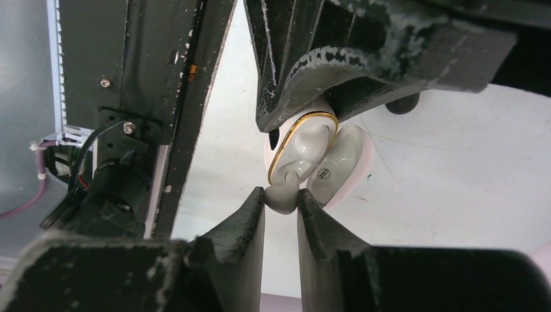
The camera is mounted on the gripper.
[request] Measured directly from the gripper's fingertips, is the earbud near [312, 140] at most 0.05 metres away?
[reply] Yep
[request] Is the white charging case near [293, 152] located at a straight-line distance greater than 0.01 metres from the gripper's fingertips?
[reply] Yep
